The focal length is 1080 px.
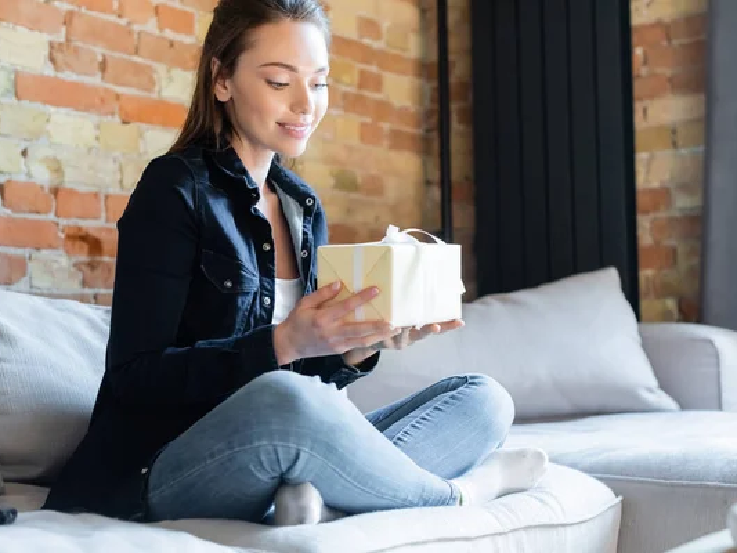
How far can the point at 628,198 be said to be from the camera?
3.08m

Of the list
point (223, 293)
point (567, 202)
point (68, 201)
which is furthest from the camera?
point (567, 202)

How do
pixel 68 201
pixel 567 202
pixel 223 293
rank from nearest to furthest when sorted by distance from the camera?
1. pixel 223 293
2. pixel 68 201
3. pixel 567 202

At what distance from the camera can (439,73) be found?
3.29 m

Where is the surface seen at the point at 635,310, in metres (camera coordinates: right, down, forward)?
(0.76, 0.10, 3.07)

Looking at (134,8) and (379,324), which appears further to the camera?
(134,8)

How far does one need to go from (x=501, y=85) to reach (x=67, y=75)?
1453 millimetres

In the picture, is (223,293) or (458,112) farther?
(458,112)

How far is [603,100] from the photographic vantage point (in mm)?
3097

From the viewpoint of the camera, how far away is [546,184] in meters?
3.21

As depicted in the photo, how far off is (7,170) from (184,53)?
59 centimetres

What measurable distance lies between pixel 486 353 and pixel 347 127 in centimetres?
90

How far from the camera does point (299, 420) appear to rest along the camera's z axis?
132 cm

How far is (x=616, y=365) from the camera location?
2471mm

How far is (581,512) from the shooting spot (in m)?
1.67

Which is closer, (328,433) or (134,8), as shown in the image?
(328,433)

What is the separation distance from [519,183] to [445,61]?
435mm

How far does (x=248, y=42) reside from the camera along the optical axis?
1.64m

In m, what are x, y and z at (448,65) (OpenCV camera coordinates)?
(0.25, -0.66, 3.37)

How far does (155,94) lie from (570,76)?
1.28 metres

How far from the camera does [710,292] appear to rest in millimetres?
2858

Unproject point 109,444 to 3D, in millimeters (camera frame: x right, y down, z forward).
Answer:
(-352, 229, 1466)

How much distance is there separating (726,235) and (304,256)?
5.03ft
